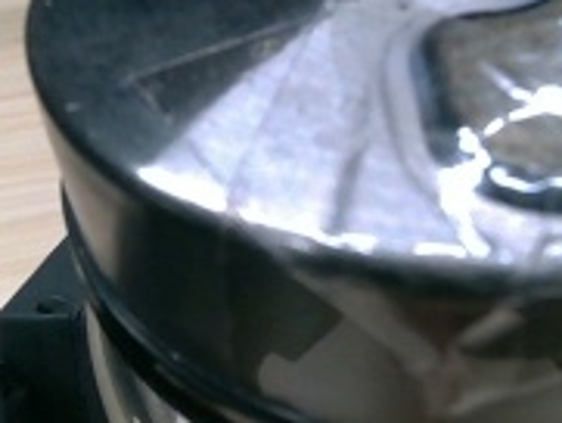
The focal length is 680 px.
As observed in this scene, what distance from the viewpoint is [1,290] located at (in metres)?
0.237

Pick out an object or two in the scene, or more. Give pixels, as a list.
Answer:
- metal-lidded glass jar [461,200]

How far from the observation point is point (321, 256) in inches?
1.91

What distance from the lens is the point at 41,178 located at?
0.899 ft

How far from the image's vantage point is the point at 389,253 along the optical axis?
48 mm
